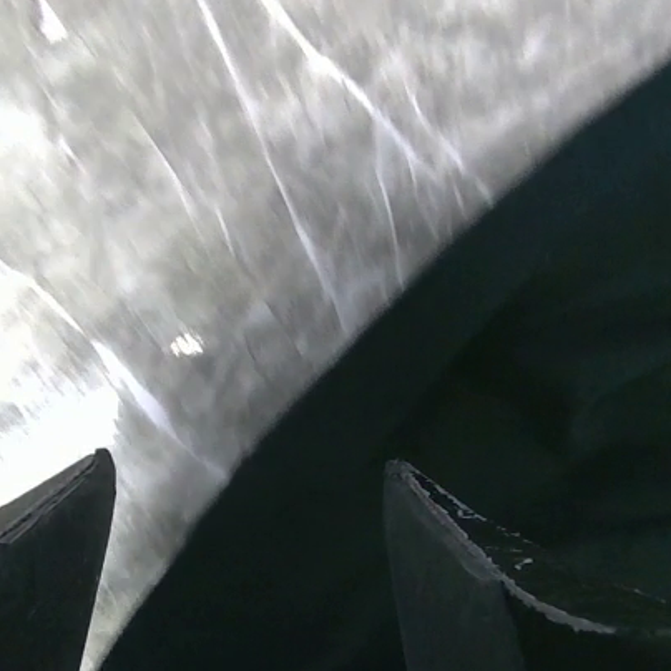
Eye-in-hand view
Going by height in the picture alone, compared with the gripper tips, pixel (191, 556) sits lower.
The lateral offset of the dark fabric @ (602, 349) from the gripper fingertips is 10 centimeters to the right.
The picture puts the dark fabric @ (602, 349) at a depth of 18 centimeters.
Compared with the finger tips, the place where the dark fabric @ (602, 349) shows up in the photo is higher.
